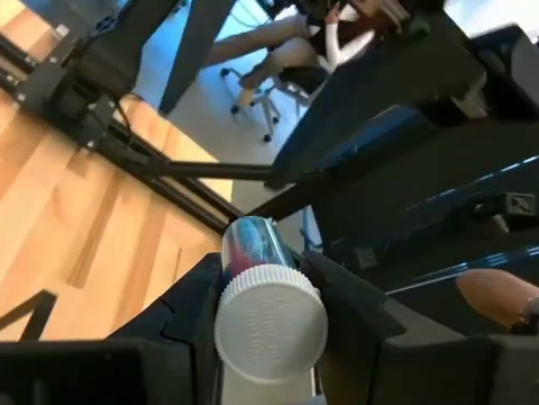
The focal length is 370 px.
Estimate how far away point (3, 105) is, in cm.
49.0
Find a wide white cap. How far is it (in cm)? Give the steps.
Location: (271, 322)
Edge pixels: (271, 264), (271, 383)
Size in pixels = 383 - 264 = 119 px
Real size: about 2.6 cm
Distance from the camera = focal length * real size / size in pixels = 370 * 2.6 / 119 = 8.1 cm
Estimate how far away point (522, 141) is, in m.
2.227
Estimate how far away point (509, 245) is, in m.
1.988
